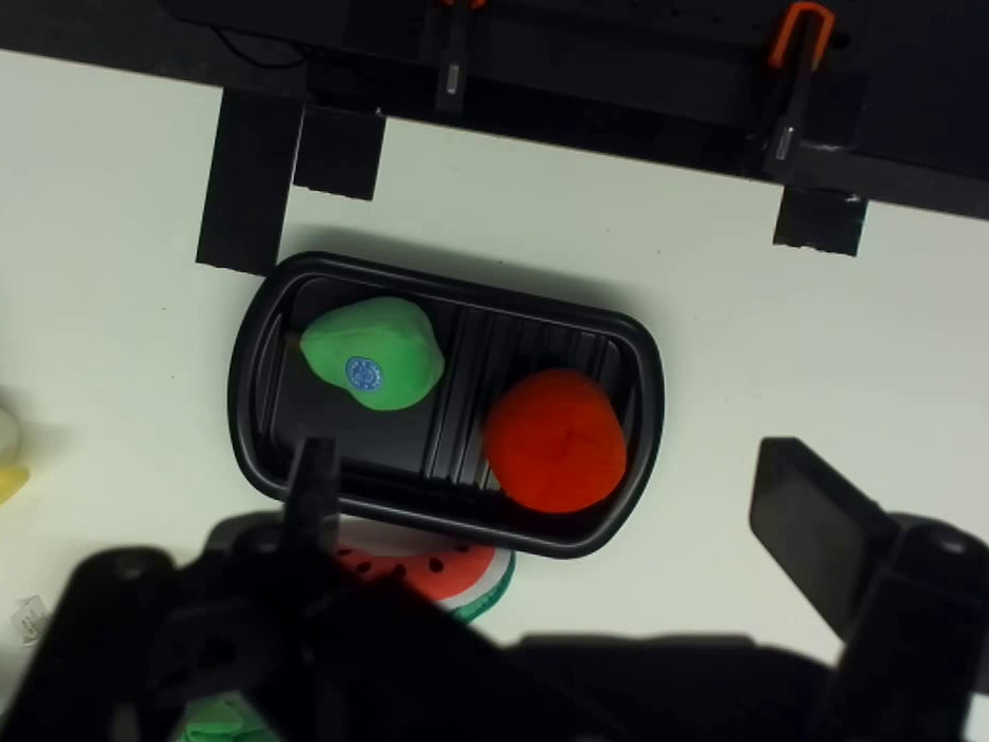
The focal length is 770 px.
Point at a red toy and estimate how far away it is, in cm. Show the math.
Position in the image: (557, 442)
Edges: (522, 379), (586, 508)
Size in the image = √((586 - 522)² + (508 - 379)²) = 144 px
True size ≈ 8.0 cm
Distance = focal length · true size / size in the image = 770 · 8.0 / 144 = 42.8 cm
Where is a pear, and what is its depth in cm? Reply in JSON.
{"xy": [384, 347], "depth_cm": 42.0}
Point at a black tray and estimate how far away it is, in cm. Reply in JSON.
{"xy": [460, 395], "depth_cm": 48.2}
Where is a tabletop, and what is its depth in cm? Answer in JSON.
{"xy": [769, 331], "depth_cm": 47.4}
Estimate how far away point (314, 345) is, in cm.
44.2
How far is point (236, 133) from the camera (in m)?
0.470
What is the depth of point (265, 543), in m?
0.114
